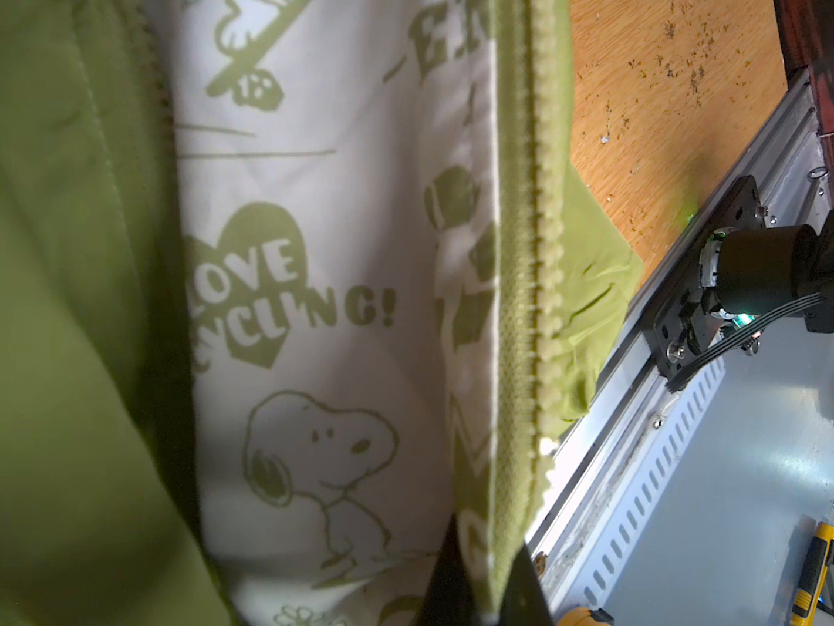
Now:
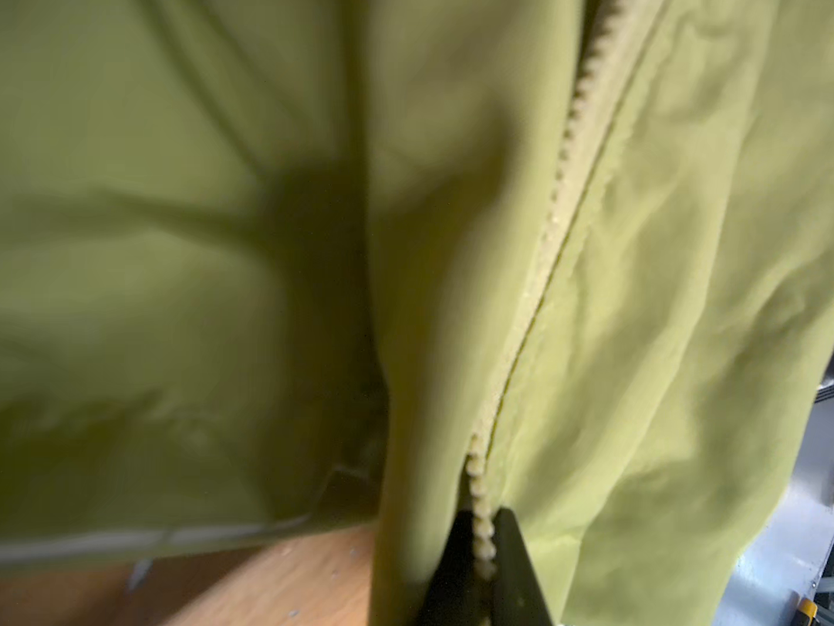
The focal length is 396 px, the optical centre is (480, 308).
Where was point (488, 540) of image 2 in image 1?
moved
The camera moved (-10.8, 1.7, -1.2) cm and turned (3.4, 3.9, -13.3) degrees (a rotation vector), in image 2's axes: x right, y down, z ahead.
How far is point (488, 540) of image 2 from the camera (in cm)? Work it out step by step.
In image 1: it moved, so can't triangulate
Depth ≈ 7.8 cm
